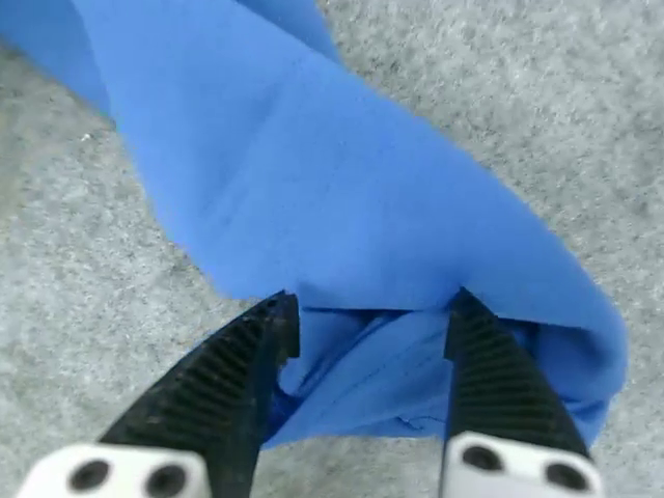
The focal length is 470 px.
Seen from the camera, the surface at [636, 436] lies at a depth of 245 mm.
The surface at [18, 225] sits 176 mm from the camera.
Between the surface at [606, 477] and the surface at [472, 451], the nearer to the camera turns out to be the surface at [472, 451].
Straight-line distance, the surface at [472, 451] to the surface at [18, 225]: 175 mm.
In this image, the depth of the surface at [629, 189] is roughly 193 mm.
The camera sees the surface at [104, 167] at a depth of 172 mm.
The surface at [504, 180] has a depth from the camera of 187 mm.
